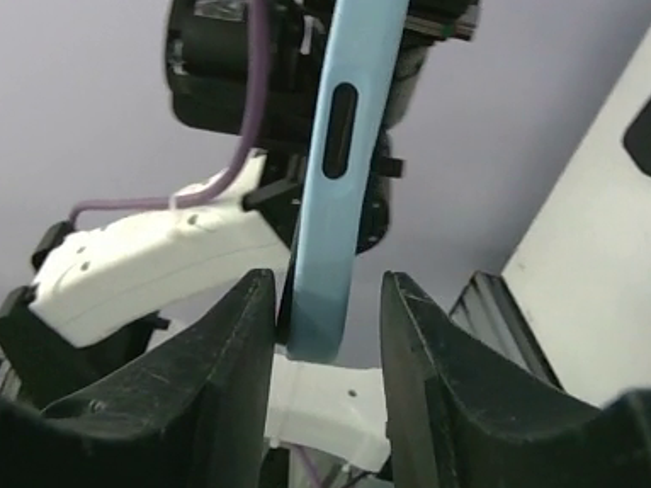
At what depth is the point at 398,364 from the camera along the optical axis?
10.4 cm

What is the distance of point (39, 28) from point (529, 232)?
1.822 ft

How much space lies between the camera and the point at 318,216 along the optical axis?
143 millimetres

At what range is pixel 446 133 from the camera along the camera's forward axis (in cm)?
74.5

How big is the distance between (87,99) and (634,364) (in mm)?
579

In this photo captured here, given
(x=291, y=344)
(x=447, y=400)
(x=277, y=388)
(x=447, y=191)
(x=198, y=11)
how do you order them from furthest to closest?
(x=447, y=191) → (x=277, y=388) → (x=198, y=11) → (x=291, y=344) → (x=447, y=400)

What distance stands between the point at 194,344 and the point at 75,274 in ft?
1.16

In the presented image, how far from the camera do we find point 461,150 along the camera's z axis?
2.478 ft

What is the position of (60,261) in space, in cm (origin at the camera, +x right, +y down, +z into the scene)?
(-17.2, 1.1, 44.0)

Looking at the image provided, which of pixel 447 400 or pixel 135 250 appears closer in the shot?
pixel 447 400

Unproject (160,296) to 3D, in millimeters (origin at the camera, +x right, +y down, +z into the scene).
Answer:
(-106, 33, 436)

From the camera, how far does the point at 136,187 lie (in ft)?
2.46

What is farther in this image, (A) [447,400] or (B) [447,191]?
(B) [447,191]

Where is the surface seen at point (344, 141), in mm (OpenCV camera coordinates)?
(4, -21, 139)

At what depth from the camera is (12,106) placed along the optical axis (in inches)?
27.76

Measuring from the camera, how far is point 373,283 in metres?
0.83

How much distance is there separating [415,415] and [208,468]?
2.7 cm

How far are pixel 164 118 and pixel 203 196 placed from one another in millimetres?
357

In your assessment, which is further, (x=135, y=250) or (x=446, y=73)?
(x=446, y=73)

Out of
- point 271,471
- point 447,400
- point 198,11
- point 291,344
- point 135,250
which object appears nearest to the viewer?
point 447,400

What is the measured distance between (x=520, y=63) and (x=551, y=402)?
69.4 centimetres

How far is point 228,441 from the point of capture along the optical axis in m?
0.08

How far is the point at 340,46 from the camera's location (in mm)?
134
